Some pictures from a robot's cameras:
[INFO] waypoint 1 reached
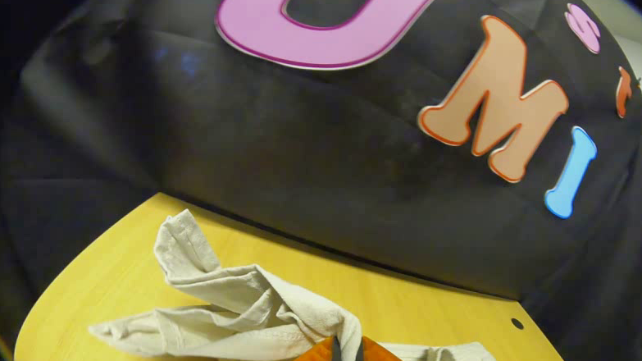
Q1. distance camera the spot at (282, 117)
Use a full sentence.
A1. The spot at (282, 117) lies at roughly 417 millimetres from the camera.

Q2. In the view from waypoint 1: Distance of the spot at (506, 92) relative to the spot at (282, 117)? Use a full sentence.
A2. The spot at (282, 117) and the spot at (506, 92) are 382 millimetres apart.

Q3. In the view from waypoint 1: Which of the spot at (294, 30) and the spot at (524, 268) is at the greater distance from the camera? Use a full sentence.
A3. As for the spot at (294, 30) and the spot at (524, 268), the farther away is the spot at (524, 268).

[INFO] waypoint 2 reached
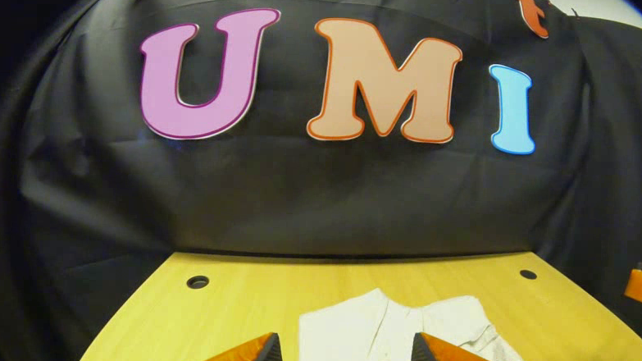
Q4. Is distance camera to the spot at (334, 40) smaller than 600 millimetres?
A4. Yes.

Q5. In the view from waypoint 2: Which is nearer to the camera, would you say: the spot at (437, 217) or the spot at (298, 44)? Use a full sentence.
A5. Between the spot at (437, 217) and the spot at (298, 44), the lens is nearest to the spot at (298, 44).

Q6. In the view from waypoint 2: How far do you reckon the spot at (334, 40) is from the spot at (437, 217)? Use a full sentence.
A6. The vector from the spot at (334, 40) to the spot at (437, 217) has a length of 495 millimetres.

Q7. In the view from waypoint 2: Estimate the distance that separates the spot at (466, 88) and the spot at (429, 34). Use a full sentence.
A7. The straight-line distance between the spot at (466, 88) and the spot at (429, 34) is 153 millimetres.

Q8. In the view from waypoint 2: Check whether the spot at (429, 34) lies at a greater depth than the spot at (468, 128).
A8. No.

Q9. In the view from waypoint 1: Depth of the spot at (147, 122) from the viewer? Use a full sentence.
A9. The range from the camera to the spot at (147, 122) is 408 millimetres.

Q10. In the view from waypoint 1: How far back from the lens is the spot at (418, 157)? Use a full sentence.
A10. The distance between the lens and the spot at (418, 157) is 436 millimetres.

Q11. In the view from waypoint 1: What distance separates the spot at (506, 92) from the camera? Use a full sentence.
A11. The distance between the lens and the spot at (506, 92) is 347 millimetres.

